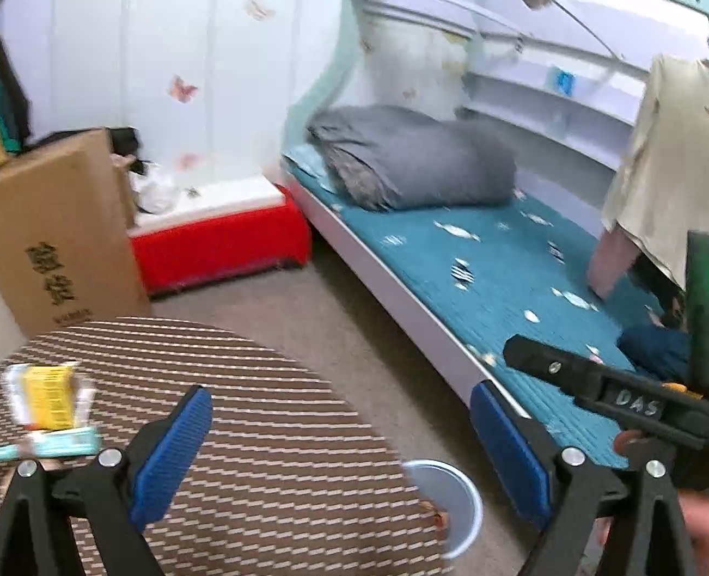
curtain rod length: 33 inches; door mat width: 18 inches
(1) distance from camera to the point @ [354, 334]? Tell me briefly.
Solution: Maybe 4.3 feet.
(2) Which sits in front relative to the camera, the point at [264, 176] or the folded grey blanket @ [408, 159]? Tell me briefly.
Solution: That would be the folded grey blanket @ [408, 159].
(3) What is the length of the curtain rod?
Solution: The curtain rod is 33 inches long.
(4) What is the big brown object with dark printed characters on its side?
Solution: A cardboard box
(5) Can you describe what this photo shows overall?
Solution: This is a bedroom seen past the black and blue jaws of a gripper. A bed with built-in shelves stands along the right side, and a round table with a striped brown cover is in the foreground. A large cardboard box and a low red piece of furniture with a white top are on the left.
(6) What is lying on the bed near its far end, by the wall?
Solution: A bundle of grey bedding
